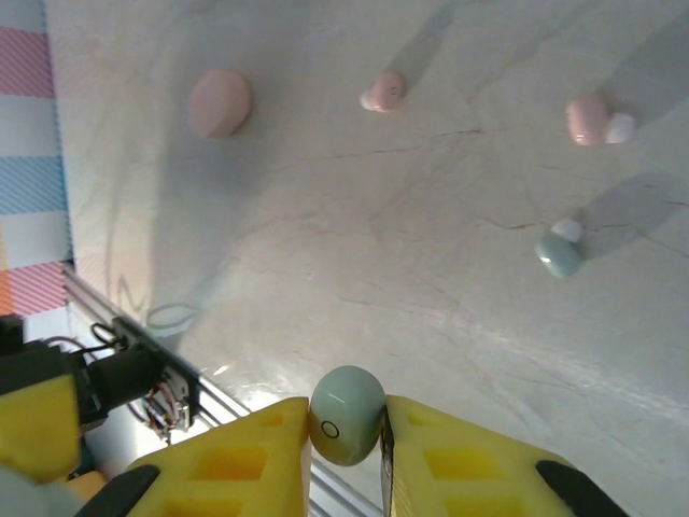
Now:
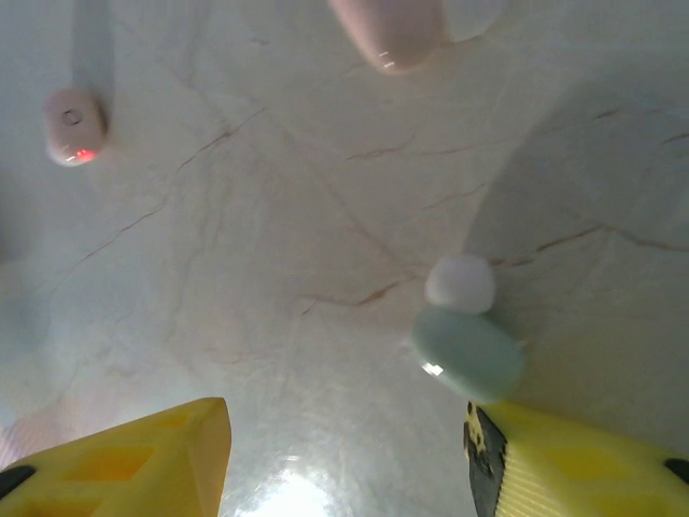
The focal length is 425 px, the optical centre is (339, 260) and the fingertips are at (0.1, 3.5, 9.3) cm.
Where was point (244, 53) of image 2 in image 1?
[508, 102]
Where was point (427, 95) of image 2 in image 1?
[586, 154]
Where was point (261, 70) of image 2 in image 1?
[512, 112]
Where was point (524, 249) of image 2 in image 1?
[597, 225]
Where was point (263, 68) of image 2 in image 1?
[514, 112]
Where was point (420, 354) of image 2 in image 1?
[540, 253]
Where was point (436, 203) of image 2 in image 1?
[569, 196]
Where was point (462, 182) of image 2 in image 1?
[583, 192]
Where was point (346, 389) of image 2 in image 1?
[481, 267]
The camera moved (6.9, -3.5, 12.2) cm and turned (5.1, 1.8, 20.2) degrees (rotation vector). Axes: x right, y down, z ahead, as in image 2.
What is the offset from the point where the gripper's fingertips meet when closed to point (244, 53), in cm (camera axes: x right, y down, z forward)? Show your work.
Same point in image 1: (508, 102)
Lens distortion: small
Without the rotation = (508, 102) rotated by (-5.1, -1.8, -20.2) degrees = (432, 101)
Disparity in x = 432 - 244 = 188 px
Pixels from centre = 432 - 339 = 93 px
Depth = (focal length × move right - pixels from centre × move ahead) / disparity = (425 × 6.9 - 93 × 12.2) / 188 = (2932.5 - 1134.6) / 188 = 1797.9 / 188 = 9.6 cm
Right of the camera = (x - centre x) × depth / focal length = (244 - 339) × 9.6 / 425 = -2.1 cm
Down from the camera = (y - centre y) × depth / focal length = (53 - 260) × 9.6 / 425 = -4.7 cm
Offset = (right, down, depth) - fingertips = (-2.1, -4.7, 9.6) - (0.1, 3.5, 9.3) = (-2.2, -8.2, 0.3) cm
Between the fingers? no
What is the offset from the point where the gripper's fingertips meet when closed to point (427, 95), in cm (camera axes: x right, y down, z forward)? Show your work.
Same point in image 1: (586, 154)
Lens distortion: small
Without the rotation = (586, 154) rotated by (-5.1, -1.8, -20.2) degrees = (520, 121)
Disparity in x = 520 - 427 = 93 px
Pixels from centre = 520 - 339 = 181 px
Depth = (focal length × move right - pixels from centre × move ahead) / disparity = (425 × 6.9 - 181 × 12.2) / 93 = (2932.5 - 2208.2) / 93 = 724.3 / 93 = 7.8 cm
Right of the camera = (x - centre x) × depth / focal length = (427 - 339) × 7.8 / 425 = 1.6 cm
Down from the camera = (y - centre y) × depth / focal length = (95 - 260) × 7.8 / 425 = -3.0 cm
Offset = (right, down, depth) - fingertips = (1.6, -3.0, 7.8) - (0.1, 3.5, 9.3) = (1.5, -6.5, -1.5) cm
Between the fingers? no
